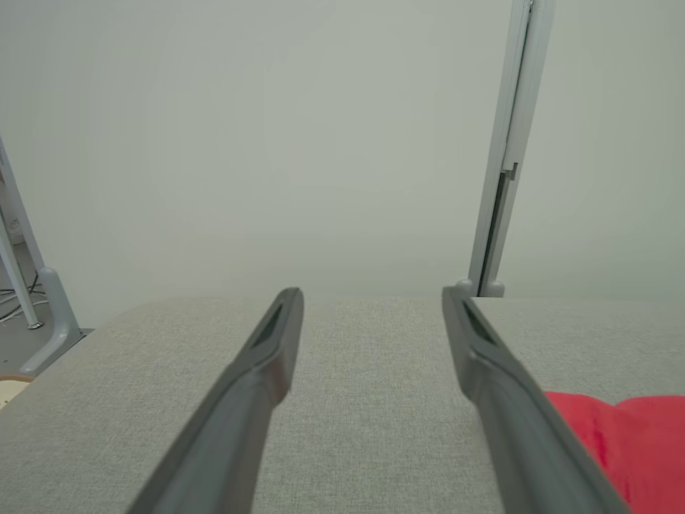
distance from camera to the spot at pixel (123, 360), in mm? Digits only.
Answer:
361
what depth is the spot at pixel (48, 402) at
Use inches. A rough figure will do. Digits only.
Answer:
13
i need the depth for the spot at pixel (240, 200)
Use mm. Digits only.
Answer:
765
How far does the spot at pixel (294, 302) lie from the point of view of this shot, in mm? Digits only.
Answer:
95
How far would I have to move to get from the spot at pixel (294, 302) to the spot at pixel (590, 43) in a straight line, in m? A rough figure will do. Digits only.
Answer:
0.78
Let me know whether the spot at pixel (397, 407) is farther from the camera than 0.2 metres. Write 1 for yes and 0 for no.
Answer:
1
